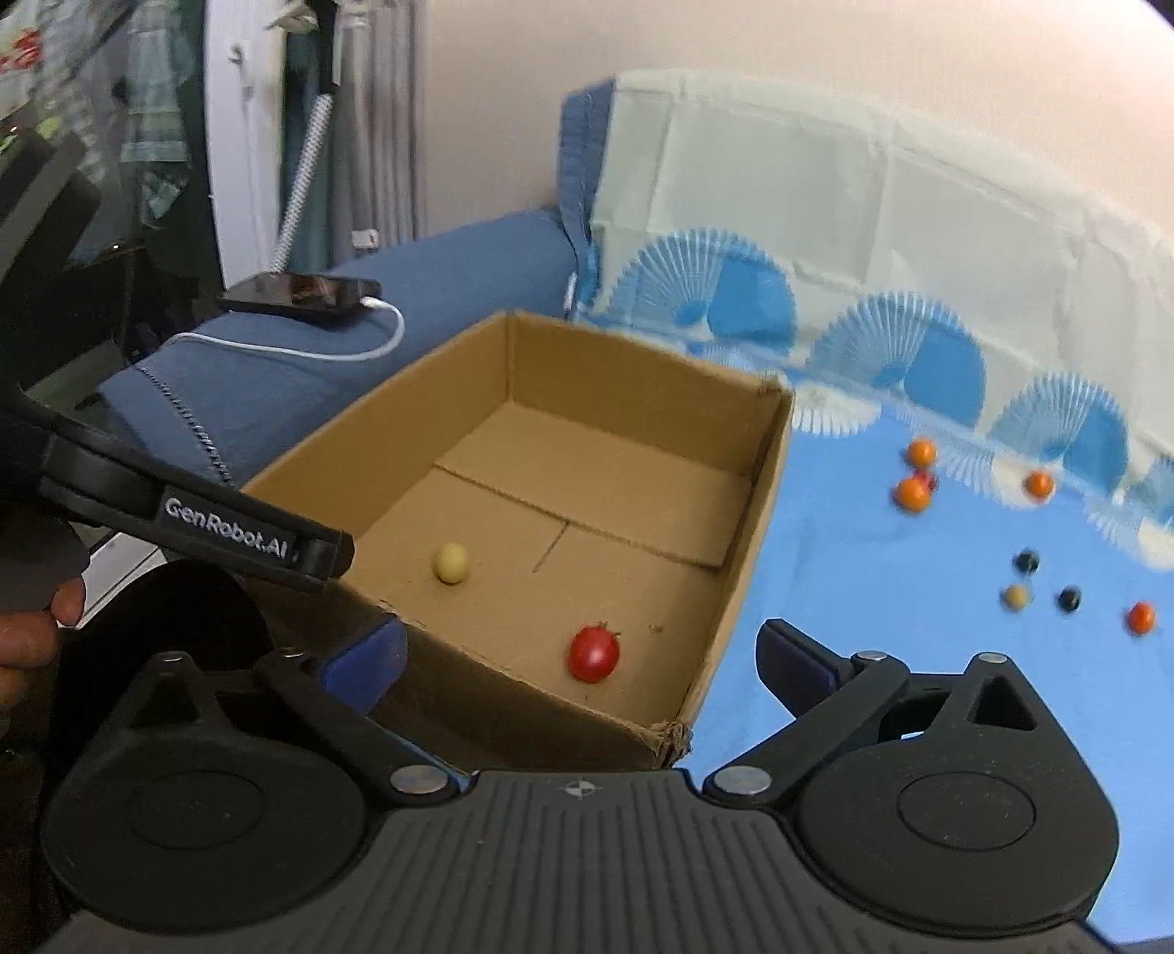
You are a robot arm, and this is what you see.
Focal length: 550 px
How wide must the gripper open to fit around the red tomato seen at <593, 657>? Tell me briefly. roughly 0.030 m
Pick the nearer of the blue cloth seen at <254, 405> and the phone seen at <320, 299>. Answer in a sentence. The blue cloth is in front.
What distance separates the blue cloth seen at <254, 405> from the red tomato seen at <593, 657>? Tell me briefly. About 0.294 m, straight-line.
